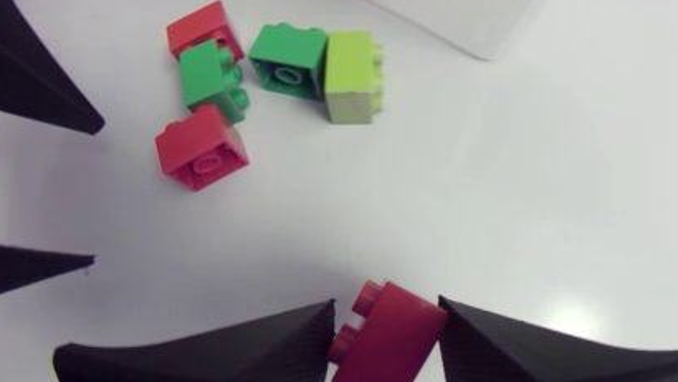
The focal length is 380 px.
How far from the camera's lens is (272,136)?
178mm

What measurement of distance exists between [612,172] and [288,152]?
0.540 feet

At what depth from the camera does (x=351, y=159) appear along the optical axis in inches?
6.73

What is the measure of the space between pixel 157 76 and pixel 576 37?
0.248 m

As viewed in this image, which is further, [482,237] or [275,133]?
[275,133]

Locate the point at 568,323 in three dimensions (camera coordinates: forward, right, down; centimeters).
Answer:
(14.1, 10.3, 6.1)

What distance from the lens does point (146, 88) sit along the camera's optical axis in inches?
7.67

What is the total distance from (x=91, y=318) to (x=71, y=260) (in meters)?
0.081

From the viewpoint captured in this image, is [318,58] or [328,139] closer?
[318,58]

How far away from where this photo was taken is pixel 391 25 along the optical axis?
18.9 cm

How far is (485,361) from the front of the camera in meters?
0.059

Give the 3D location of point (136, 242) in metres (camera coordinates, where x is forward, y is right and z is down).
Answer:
(0.171, -0.104, 0.024)

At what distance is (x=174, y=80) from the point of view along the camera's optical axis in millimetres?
194

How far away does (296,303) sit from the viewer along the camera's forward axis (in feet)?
0.514

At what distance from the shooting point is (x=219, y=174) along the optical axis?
0.567 feet

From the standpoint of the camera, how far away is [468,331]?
7.1 cm

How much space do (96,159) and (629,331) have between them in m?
0.302

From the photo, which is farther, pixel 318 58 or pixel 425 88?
pixel 425 88

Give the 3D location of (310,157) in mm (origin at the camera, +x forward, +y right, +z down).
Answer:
(173, -13, -15)

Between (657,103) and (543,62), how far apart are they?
83 millimetres

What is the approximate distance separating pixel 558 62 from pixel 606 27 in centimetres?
5.9
